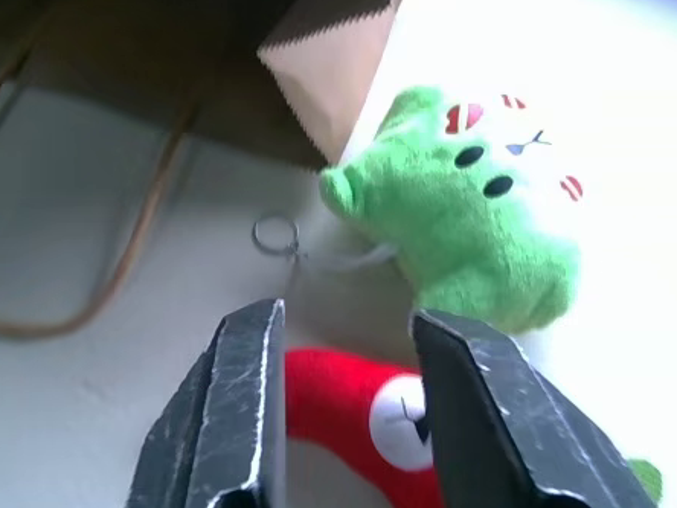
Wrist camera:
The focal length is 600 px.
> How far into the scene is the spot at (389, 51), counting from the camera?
25.7 centimetres.
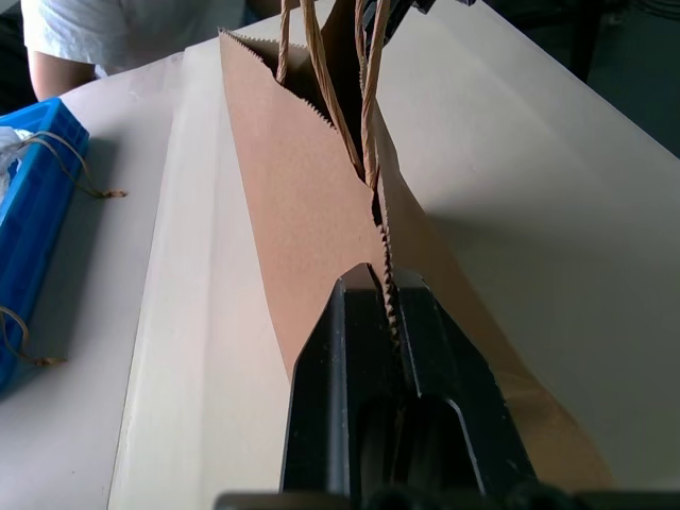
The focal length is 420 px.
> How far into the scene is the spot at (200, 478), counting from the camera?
21.2 centimetres.
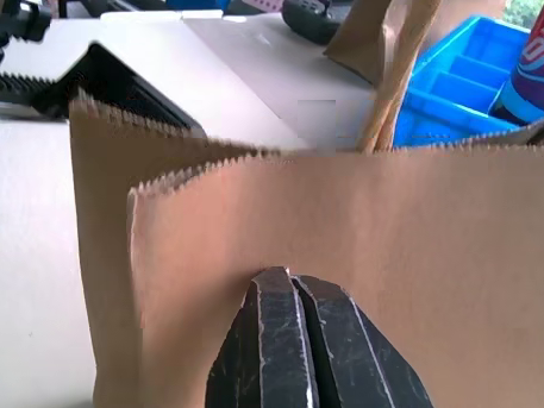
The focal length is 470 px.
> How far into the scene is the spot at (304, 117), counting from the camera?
46.2 centimetres.
